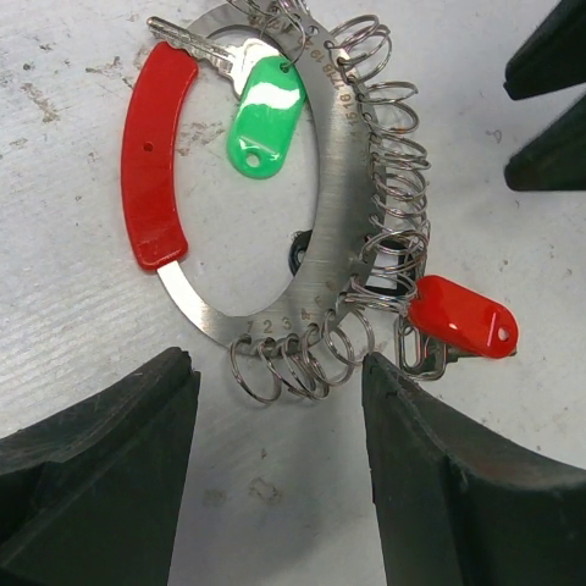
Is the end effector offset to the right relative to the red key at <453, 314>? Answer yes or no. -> no
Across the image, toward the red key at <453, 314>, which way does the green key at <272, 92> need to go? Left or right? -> right
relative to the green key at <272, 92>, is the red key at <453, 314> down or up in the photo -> down
